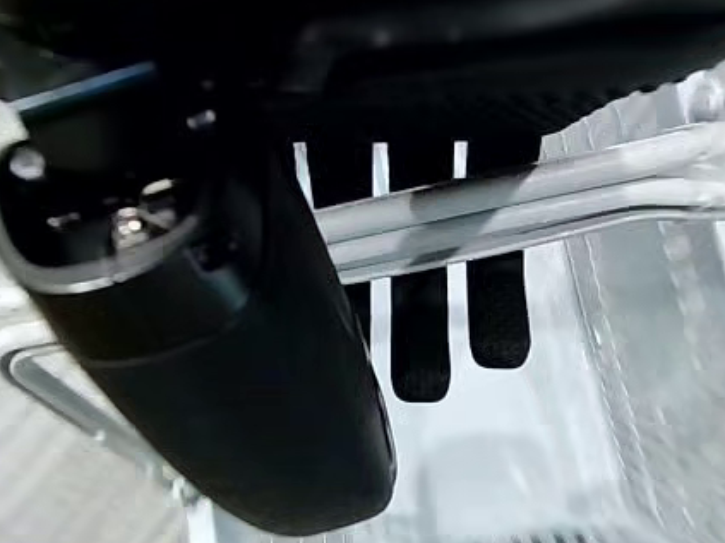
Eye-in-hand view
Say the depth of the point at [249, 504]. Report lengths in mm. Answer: 78 mm
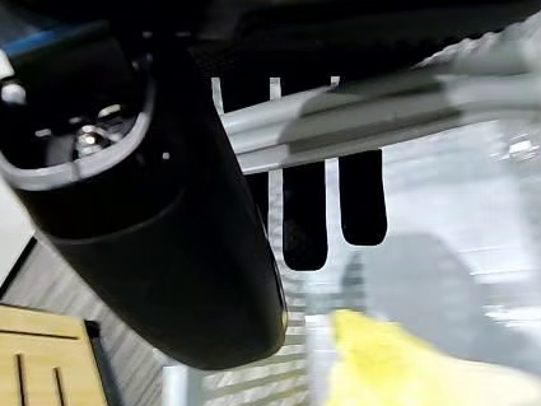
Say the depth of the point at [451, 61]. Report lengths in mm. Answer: 97 mm
